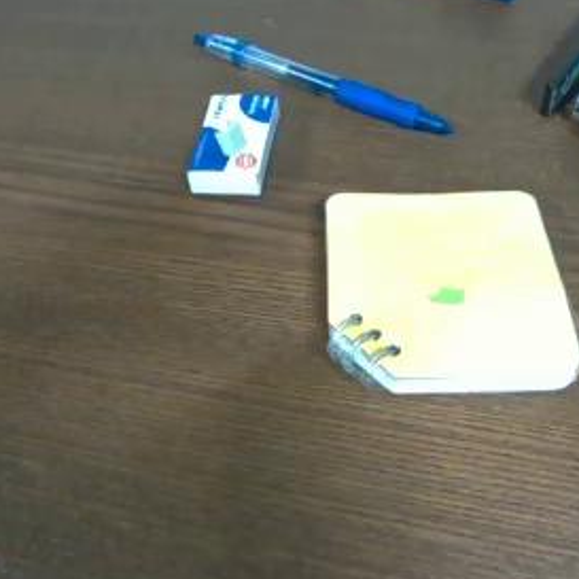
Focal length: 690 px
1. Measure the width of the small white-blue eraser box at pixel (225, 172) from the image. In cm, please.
That'd be about 3.1 cm.
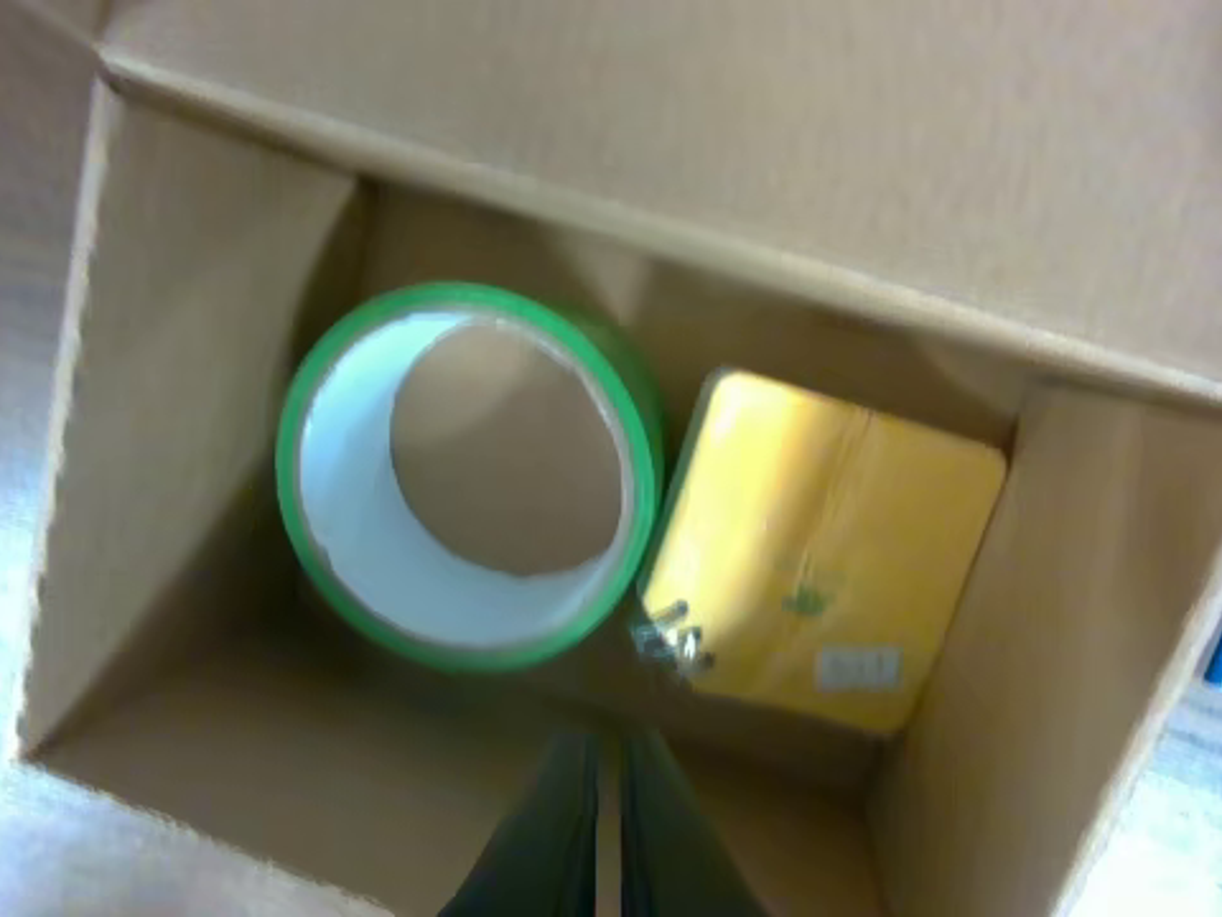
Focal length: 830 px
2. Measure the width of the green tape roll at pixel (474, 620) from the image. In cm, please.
That'd be about 8.9 cm.
